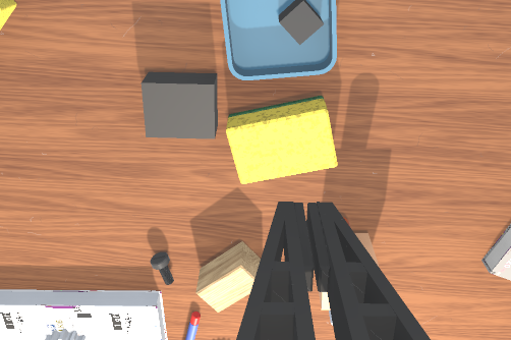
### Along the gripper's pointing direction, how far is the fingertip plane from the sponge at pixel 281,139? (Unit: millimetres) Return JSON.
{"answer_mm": 252}

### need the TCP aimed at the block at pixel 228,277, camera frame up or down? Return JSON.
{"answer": "down"}

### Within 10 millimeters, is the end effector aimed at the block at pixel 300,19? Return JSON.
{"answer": false}

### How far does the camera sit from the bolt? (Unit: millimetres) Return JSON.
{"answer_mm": 464}

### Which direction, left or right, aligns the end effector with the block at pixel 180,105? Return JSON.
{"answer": "left"}

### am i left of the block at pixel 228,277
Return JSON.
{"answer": false}

